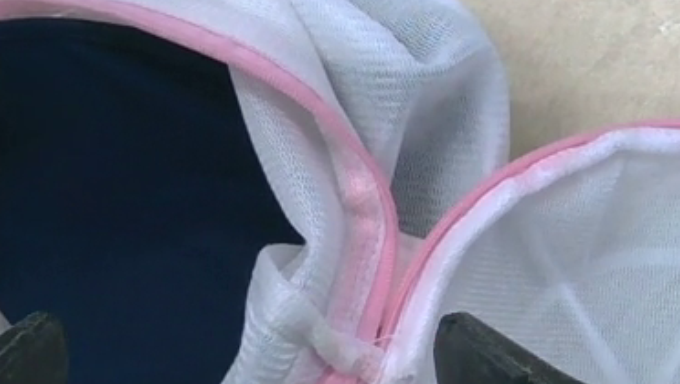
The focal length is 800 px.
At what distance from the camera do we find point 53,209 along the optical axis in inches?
8.65

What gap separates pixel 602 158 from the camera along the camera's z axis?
20.8 centimetres

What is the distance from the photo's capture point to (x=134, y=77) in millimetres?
216

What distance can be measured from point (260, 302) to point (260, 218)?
0.127 ft

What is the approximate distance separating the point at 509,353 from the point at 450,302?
0.075 m

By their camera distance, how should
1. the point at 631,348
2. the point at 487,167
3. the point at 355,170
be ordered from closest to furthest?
the point at 355,170, the point at 487,167, the point at 631,348

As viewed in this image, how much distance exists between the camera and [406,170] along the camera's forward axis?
0.207 metres

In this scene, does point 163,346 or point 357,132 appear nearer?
point 357,132

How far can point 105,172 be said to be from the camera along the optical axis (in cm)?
22.0

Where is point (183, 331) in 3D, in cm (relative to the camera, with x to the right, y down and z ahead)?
(-4.4, 3.9, 21.8)

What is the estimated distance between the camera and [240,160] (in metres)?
0.215

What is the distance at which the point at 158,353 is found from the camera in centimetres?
21.8

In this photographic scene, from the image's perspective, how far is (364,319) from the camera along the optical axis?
0.190 meters

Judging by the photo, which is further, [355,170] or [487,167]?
[487,167]

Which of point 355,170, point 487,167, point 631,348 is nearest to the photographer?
point 355,170

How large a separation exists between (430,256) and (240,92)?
2.37 inches

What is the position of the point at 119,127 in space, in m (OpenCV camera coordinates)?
(-0.062, -0.018, 0.218)

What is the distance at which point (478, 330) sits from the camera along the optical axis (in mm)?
134

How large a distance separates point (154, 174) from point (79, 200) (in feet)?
0.075

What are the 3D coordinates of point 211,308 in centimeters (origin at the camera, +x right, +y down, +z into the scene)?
(-3.6, 3.2, 21.8)

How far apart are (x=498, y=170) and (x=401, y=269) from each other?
35 millimetres

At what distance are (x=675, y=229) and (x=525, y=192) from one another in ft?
0.189

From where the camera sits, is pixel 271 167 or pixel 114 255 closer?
pixel 271 167
